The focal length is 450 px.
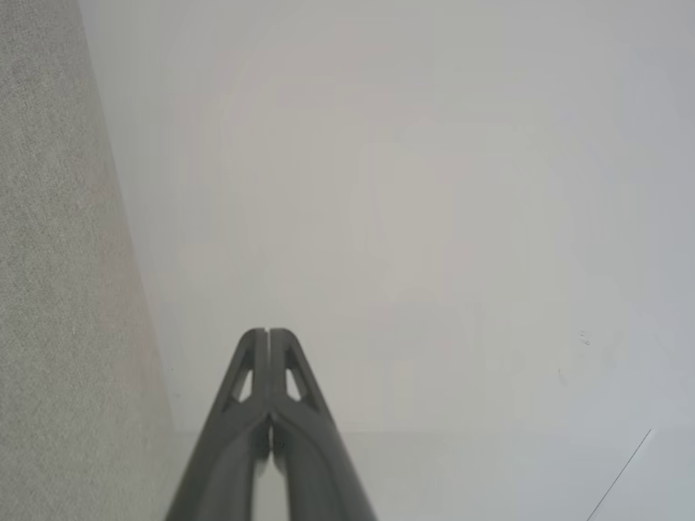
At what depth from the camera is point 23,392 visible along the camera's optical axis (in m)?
0.19

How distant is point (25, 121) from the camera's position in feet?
0.67

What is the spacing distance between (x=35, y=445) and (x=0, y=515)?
36 mm

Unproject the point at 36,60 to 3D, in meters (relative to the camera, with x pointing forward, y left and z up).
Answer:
(0.219, 0.169, 0.111)

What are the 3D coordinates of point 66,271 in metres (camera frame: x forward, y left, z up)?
(0.244, 0.167, -0.006)

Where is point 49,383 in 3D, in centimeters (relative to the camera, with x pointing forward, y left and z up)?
(21.8, 16.1, -6.7)

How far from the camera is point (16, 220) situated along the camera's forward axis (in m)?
0.19

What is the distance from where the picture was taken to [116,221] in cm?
34.5

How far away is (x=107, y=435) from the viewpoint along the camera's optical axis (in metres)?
0.30

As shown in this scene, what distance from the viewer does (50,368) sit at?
0.723 ft

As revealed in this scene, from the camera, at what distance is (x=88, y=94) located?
0.30 m

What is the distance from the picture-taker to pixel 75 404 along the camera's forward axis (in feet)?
0.82

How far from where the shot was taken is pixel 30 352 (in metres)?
0.20
